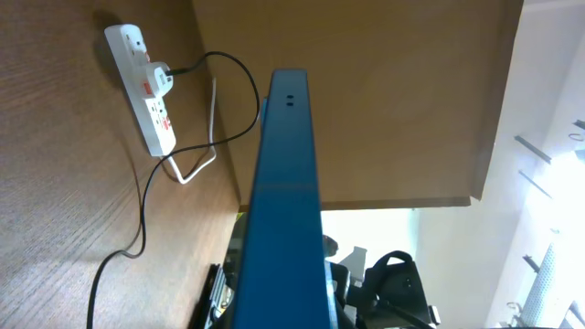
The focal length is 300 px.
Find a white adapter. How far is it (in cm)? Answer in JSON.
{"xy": [147, 81], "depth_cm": 43.0}
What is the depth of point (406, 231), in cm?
290.1
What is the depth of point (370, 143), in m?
0.896
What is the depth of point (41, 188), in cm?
30.0
